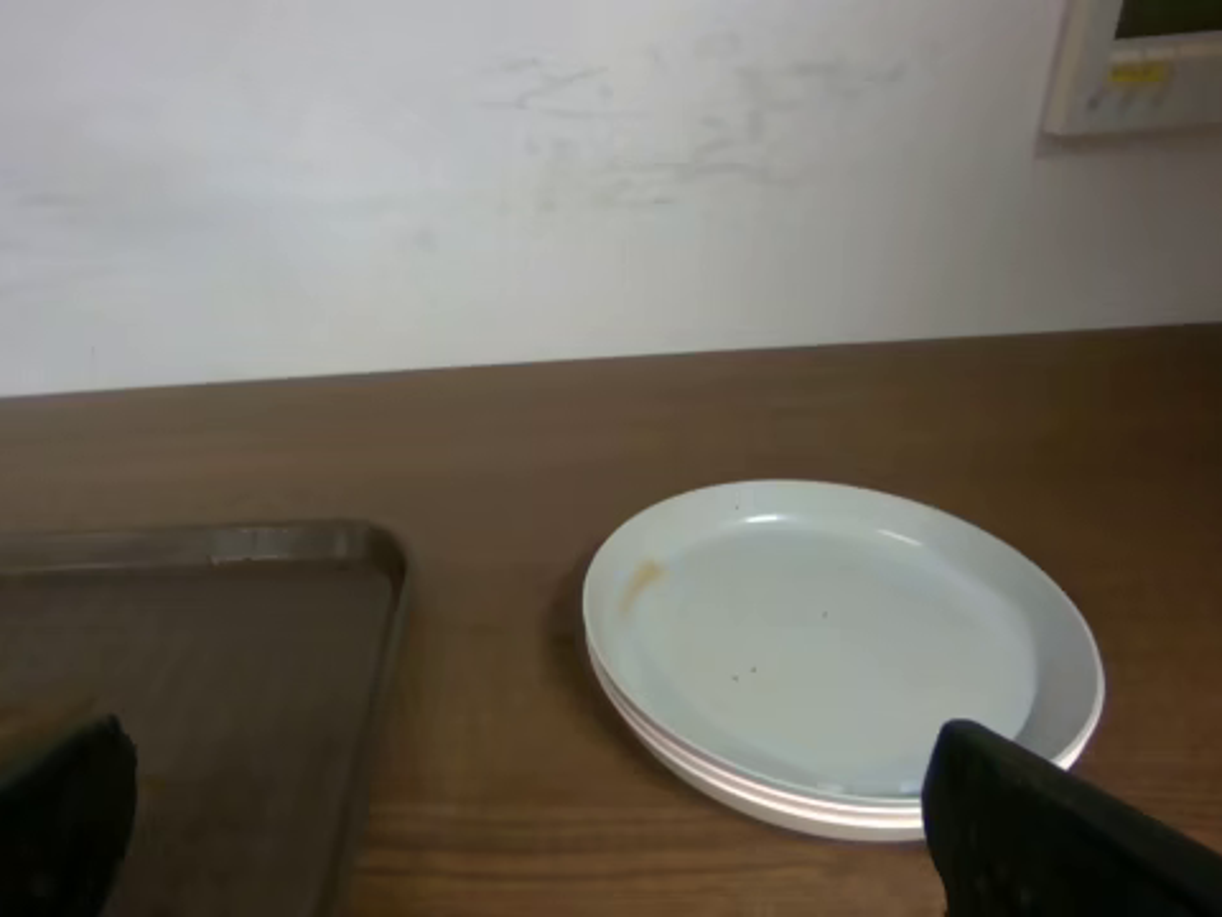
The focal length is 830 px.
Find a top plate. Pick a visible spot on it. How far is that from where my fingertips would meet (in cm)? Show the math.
Where the fingertips would meet: pixel (523, 758), depth ≈ 9.5 cm
Top plate: pixel (818, 620), depth ≈ 34.3 cm
Ahead = object depth − fingertip depth = 34.3 − 9.5 = 24.8 cm
Right of the fingertips ≈ 12.2 cm
Down from the fingertips ≈ 3.4 cm
Straight-line distance = √(ahead² + right² + down²) = √(24.8² + 12.2² + 3.4²) = 27.8 cm
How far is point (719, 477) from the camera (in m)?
0.459
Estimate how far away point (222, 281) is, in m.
0.593
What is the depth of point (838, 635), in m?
0.334
